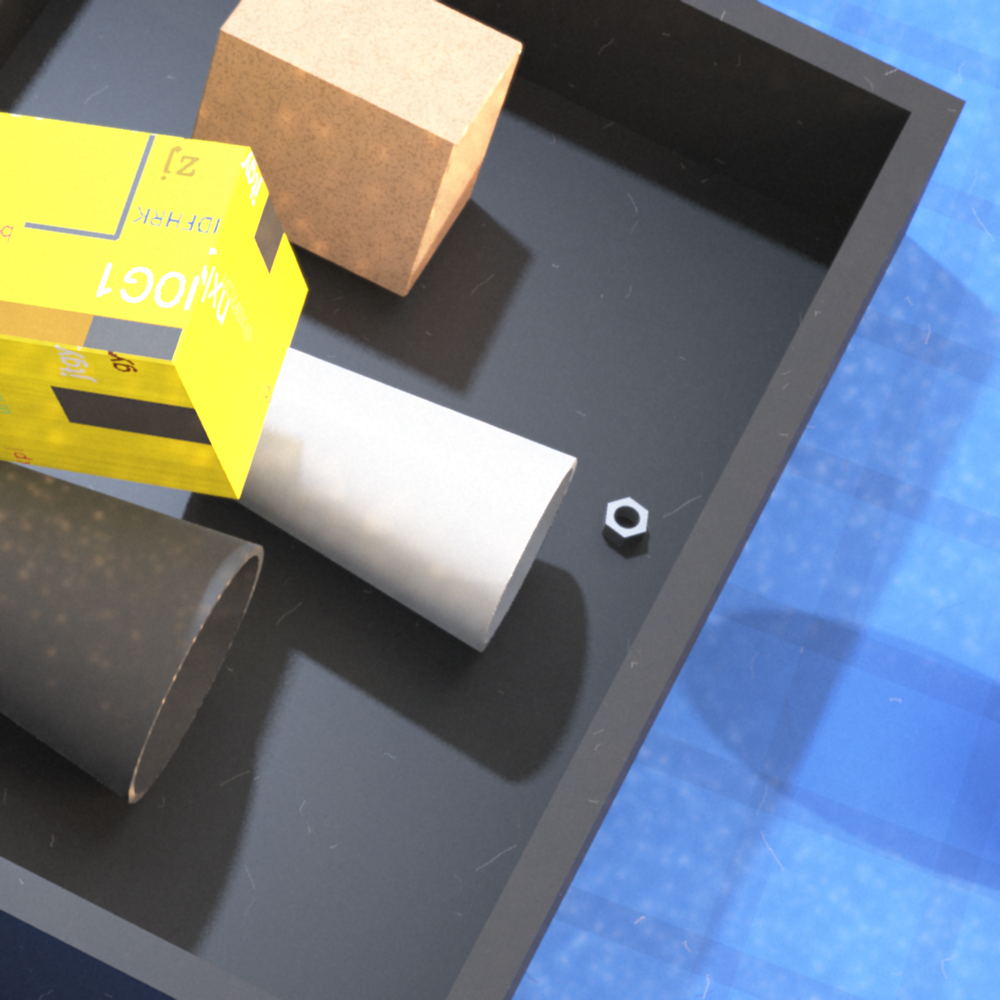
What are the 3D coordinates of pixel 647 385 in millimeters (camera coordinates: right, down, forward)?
(47, -37, 1309)

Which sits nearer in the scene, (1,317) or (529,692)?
(1,317)

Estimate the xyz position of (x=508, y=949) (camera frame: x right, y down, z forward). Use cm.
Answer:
(0.2, 12.3, 111.7)

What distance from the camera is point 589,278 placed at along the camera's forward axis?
4.351 feet

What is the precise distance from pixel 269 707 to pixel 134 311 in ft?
0.556

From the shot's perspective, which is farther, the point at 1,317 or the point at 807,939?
the point at 807,939

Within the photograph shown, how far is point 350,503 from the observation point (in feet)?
3.963

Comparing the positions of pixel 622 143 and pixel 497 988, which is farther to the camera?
pixel 622 143

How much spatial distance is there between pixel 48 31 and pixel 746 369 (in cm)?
25.5

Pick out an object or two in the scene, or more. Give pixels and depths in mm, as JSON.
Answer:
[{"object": "box", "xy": [360, 121], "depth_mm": 1255}, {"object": "nut", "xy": [629, 512], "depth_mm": 1279}]

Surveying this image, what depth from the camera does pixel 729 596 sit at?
127.7 centimetres

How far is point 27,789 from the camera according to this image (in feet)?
3.926

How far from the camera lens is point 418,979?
3.896 ft

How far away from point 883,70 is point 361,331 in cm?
18.6

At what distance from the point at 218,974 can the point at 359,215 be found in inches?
11.28

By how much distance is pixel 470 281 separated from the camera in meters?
1.317

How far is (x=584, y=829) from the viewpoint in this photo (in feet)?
3.742

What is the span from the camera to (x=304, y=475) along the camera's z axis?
1.210 m
